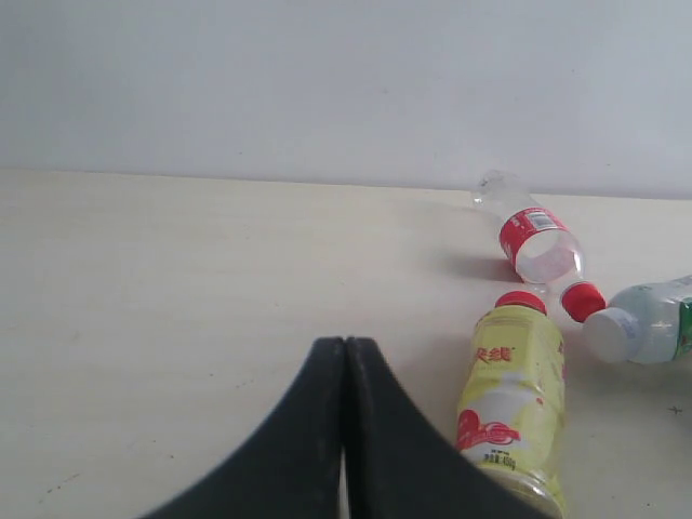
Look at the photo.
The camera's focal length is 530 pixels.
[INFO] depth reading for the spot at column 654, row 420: 39.0 centimeters.
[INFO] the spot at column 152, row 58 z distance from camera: 59.5 centimeters.
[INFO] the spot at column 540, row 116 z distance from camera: 69.2 centimeters.
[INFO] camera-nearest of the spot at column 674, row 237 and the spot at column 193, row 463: The spot at column 193, row 463.
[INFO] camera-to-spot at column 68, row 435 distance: 33.0 centimeters.
